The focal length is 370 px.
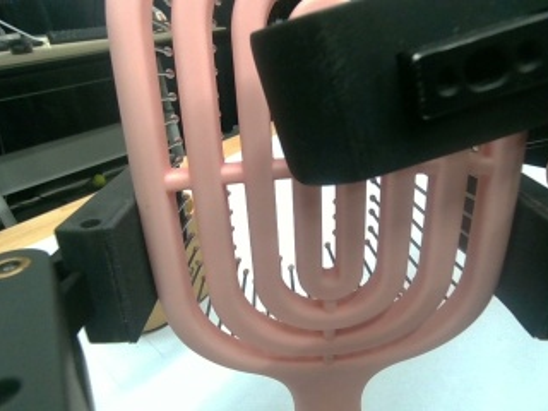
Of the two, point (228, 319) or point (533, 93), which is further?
point (228, 319)

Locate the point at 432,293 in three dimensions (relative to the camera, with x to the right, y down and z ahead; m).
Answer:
(0.035, 0.020, 0.079)

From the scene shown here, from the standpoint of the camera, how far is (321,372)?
0.091 meters

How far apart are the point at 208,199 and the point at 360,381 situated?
6.1 cm

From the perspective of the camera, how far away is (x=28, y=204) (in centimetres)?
195.8

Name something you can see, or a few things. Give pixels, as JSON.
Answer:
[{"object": "brush", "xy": [199, 283]}]

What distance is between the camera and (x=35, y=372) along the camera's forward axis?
0.051 m

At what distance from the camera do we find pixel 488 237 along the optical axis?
7.5cm

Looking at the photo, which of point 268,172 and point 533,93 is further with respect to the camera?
point 268,172

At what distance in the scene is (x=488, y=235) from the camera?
7.5cm

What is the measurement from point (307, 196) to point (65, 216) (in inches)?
18.69

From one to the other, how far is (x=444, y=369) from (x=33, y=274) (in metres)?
0.236

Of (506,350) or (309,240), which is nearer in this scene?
(309,240)

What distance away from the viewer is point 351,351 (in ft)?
0.294

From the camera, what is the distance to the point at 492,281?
3.11 inches

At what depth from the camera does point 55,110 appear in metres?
1.565

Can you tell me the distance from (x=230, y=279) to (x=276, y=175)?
25 mm

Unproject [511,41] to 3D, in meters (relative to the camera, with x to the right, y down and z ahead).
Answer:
(0.031, -0.021, 0.045)
